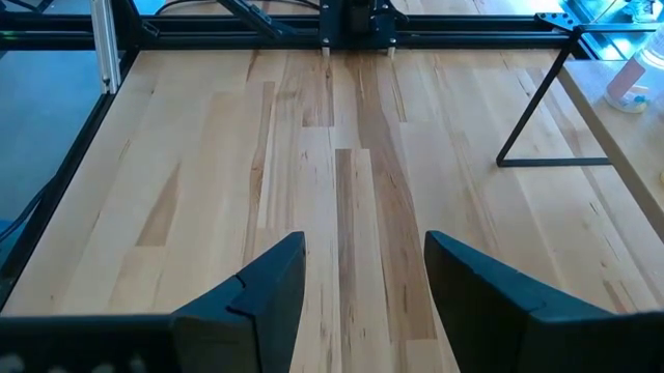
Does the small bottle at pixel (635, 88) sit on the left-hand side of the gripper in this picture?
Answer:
Nope.
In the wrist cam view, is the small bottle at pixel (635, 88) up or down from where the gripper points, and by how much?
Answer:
Up: 3.6 centimetres.
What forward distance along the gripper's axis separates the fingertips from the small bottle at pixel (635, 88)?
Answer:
~17.2 centimetres.
